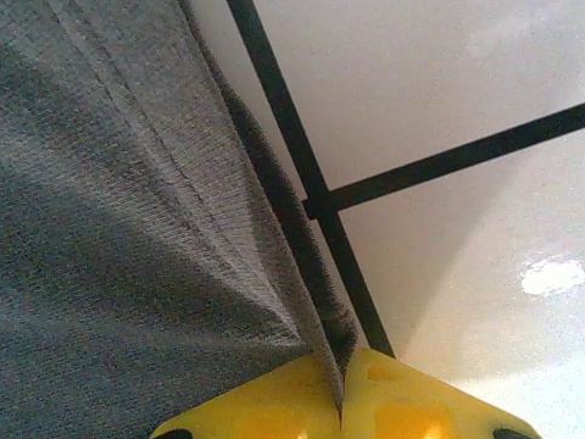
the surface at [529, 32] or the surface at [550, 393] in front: The surface at [529, 32].
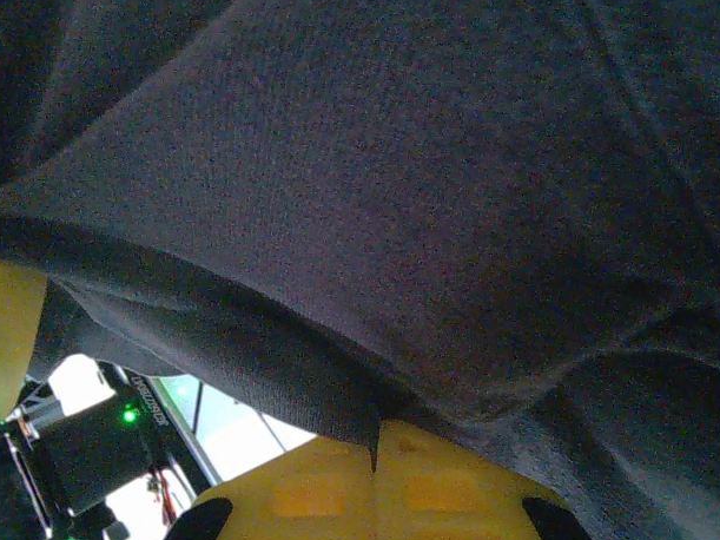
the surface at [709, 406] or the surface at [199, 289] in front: The surface at [709, 406].
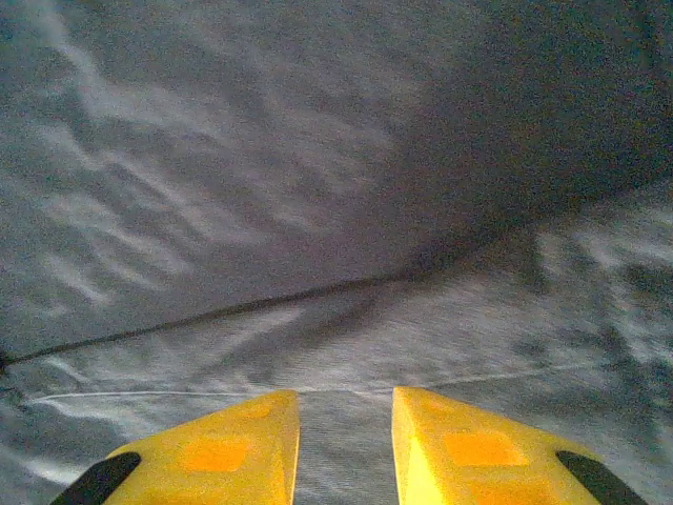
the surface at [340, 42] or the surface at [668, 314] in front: The surface at [668, 314].
